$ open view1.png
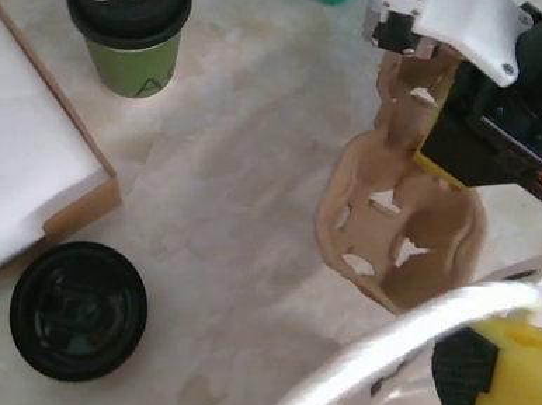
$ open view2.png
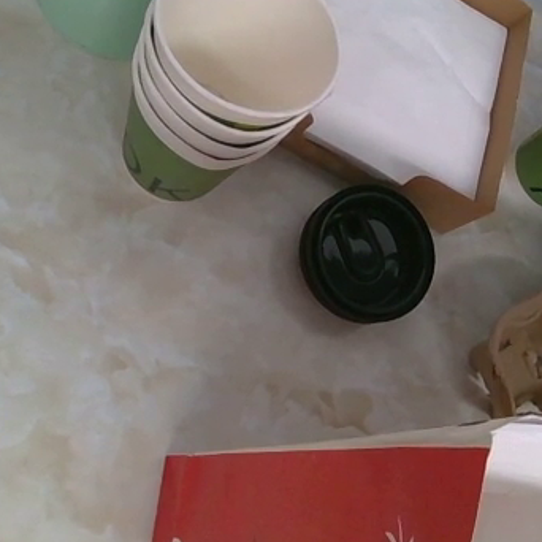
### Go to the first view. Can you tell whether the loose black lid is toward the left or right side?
Left

